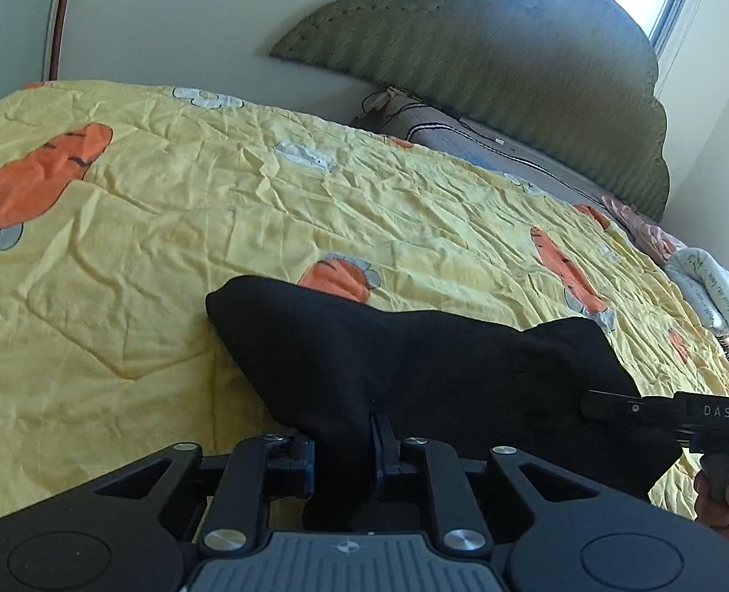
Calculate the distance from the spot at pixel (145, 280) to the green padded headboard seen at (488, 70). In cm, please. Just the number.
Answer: 140.3
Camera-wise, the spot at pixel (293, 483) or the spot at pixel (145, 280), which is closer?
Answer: spot at pixel (293, 483)
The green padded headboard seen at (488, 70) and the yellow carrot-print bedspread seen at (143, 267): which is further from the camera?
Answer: green padded headboard
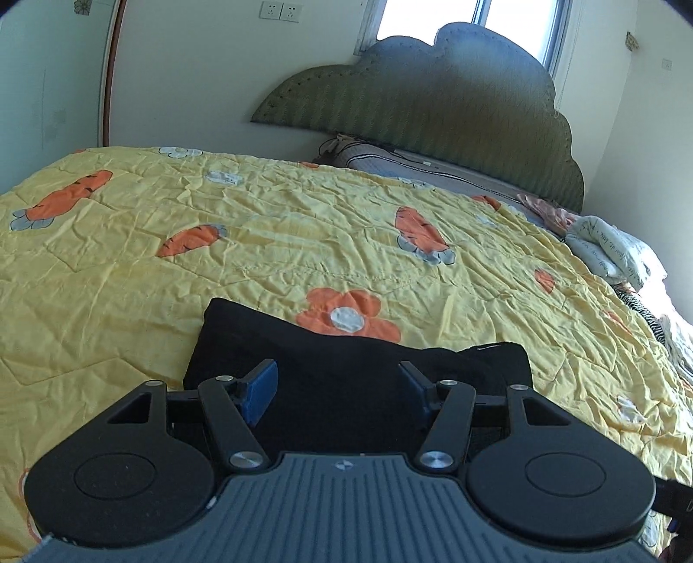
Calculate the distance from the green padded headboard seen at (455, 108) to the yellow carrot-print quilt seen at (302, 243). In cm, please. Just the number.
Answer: 136.2
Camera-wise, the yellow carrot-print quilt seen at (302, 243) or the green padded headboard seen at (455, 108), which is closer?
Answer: yellow carrot-print quilt
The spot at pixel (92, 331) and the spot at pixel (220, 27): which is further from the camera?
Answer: spot at pixel (220, 27)
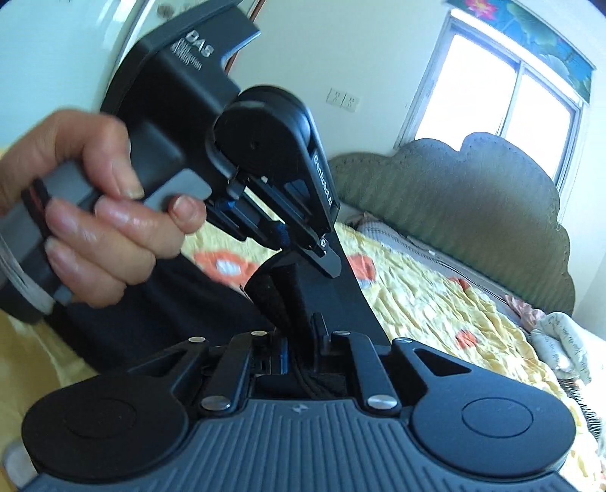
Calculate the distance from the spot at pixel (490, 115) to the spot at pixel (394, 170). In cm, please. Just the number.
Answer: 75.0
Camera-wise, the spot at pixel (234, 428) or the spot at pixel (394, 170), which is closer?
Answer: spot at pixel (234, 428)
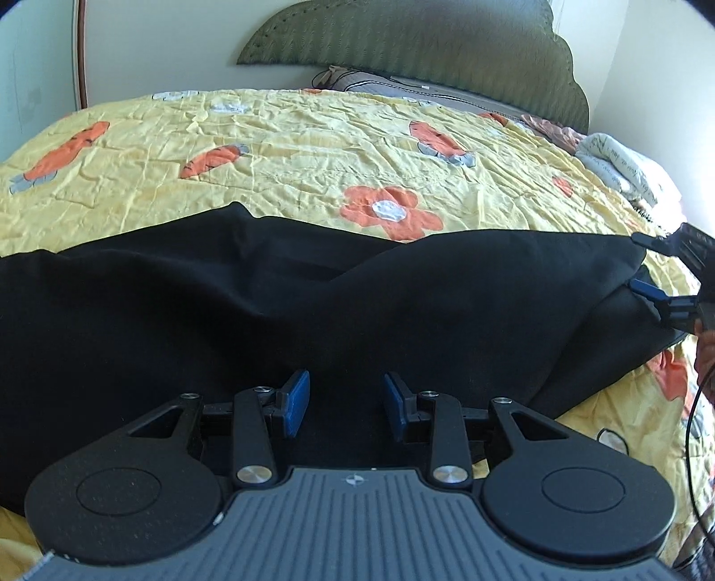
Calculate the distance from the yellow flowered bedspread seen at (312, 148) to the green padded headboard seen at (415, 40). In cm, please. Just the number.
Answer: 125.7
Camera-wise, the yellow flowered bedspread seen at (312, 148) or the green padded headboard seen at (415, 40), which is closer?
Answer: yellow flowered bedspread
